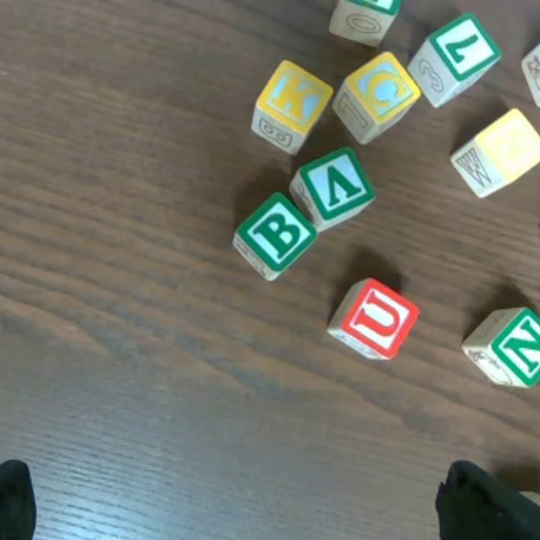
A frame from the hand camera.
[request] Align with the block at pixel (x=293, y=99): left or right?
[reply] Confirmed: right.
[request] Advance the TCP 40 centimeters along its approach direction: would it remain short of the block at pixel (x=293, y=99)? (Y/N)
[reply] N
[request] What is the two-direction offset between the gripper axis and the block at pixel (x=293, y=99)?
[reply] It's 3.0 centimeters to the right and 4.3 centimeters up in the gripper's frame.
